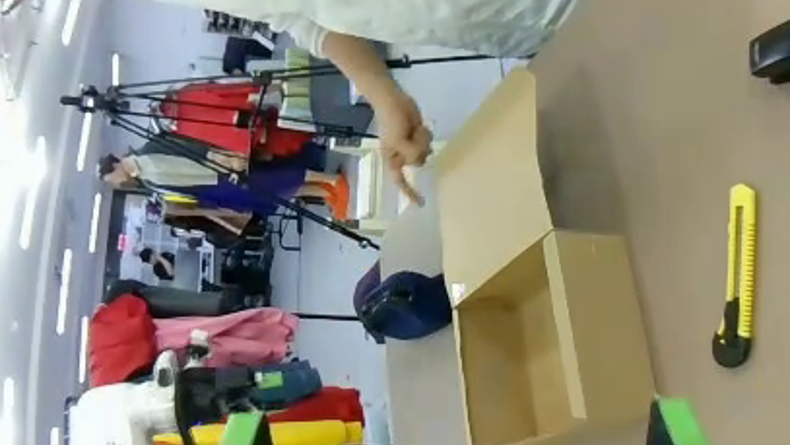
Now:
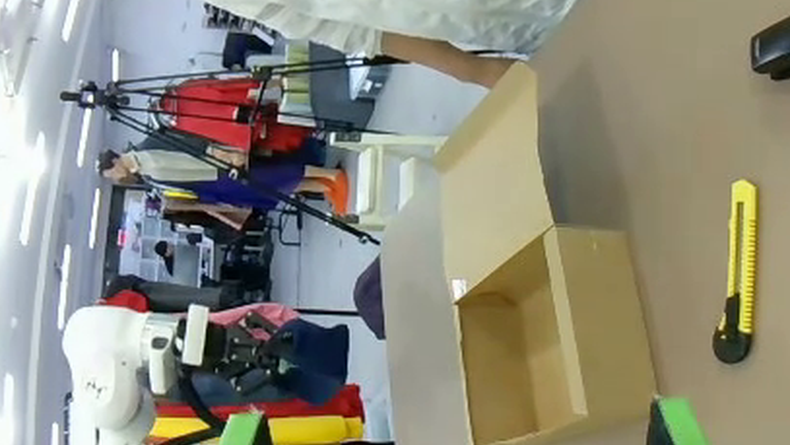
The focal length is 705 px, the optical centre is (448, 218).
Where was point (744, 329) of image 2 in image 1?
[743, 333]
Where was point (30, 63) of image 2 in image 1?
[30, 67]
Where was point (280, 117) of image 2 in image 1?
[280, 122]
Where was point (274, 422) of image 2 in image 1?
[275, 426]
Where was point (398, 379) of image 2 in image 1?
[398, 384]
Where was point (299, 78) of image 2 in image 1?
[300, 83]
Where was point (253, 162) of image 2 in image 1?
[253, 167]
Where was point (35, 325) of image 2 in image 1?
[36, 329]
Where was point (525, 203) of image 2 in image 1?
[523, 207]
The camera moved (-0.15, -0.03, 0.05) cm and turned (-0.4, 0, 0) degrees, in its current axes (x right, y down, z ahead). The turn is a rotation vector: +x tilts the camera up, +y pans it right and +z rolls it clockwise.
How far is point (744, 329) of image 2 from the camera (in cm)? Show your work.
In image 1: (743, 333)
Lens distortion: too large to triangulate
Estimated depth ≈ 52.3 cm
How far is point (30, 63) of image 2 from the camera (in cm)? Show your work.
In image 1: (30, 67)
Lens distortion: too large to triangulate
Estimated depth ≈ 487.2 cm
